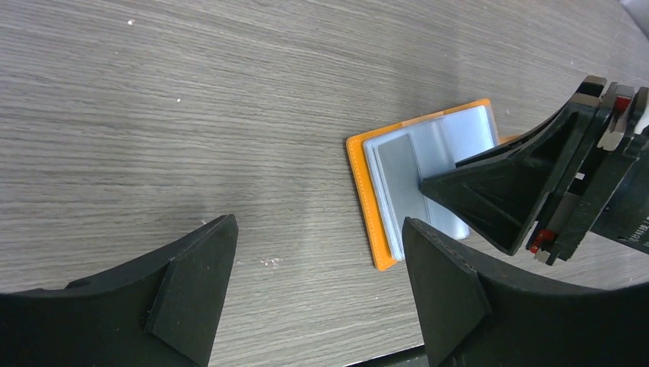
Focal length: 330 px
### The point at x=644, y=232 — depth in centimeters? Answer in JSON.
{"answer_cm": 16.7}

### The point at x=535, y=117 — depth in centimeters? Answer in JSON.
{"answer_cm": 35.6}

### The point at x=44, y=268 — depth in centimeters? Answer in JSON.
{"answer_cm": 15.8}

### The point at x=520, y=28 — depth in centimeters? Answer in JSON.
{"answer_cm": 34.2}

### The point at x=186, y=61 — depth in centimeters? Answer in JSON.
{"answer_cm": 18.8}

### The point at x=30, y=267 — depth in centimeters? Answer in JSON.
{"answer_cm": 15.6}

### What depth does the camera see the point at x=433, y=277 at in centimeters? Answer in JSON.
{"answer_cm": 10.8}

